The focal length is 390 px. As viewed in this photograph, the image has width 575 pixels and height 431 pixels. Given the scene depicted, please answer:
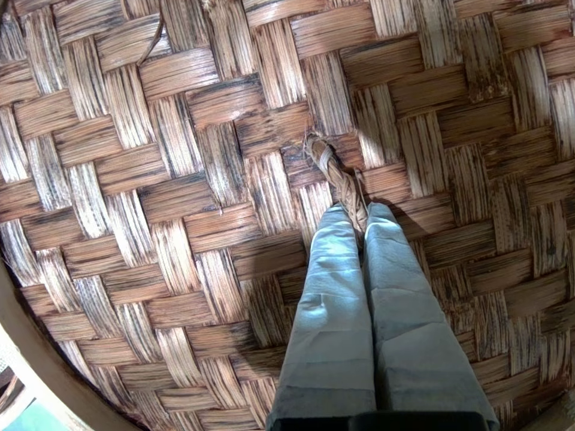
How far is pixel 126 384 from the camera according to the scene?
0.511 ft

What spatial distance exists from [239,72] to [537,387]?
0.517 feet

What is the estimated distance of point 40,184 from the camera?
141 mm

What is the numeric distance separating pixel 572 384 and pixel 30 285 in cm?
20.9

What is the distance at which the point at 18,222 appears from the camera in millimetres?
145

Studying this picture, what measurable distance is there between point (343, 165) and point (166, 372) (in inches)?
4.09

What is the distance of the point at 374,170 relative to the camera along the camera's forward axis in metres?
0.122

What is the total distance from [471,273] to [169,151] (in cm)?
11.0

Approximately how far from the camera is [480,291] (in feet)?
0.424

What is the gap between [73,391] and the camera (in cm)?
15.3

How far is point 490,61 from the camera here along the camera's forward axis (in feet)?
0.362

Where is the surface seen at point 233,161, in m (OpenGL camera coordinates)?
(-0.017, 0.017, -0.126)

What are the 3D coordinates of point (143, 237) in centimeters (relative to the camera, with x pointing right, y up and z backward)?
(-4.9, -0.8, -13.8)

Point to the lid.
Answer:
[178, 180]

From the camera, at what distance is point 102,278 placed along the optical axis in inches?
5.70
